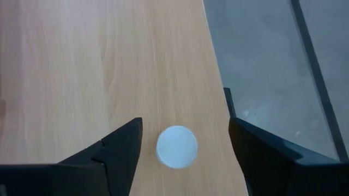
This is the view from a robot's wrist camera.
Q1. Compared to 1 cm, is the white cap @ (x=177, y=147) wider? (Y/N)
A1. Y

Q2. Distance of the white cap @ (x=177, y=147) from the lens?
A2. 11.3 cm

